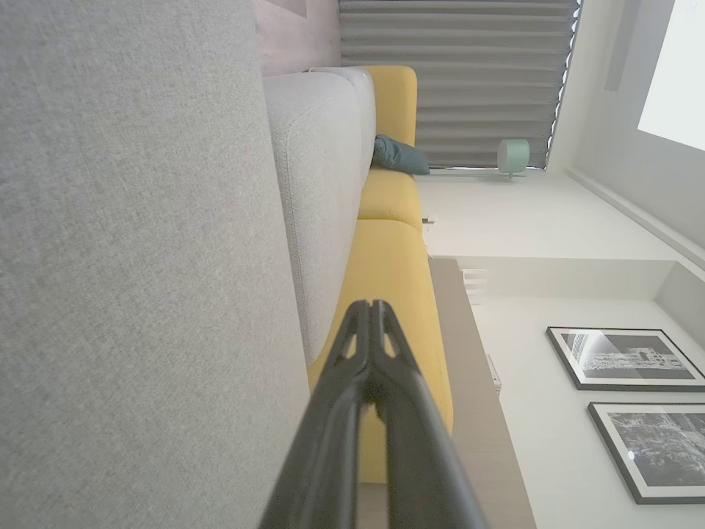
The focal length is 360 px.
how far apart the teal cushion at (398, 155) and the point at (244, 486)
Use metres. Answer: 2.4
Please give distance of the point at (235, 180) from the point at (568, 278). Use metres. Answer: 2.3
Can you estimate how far the point at (617, 507) is from the point at (170, 128)? Use metres. Answer: 1.6
I'd like the distance from the camera to the teal cushion at (398, 155). Use metres. Answer: 2.5
How far away from the viewer does the point at (670, 259) sit? Use metres. Answer: 2.0
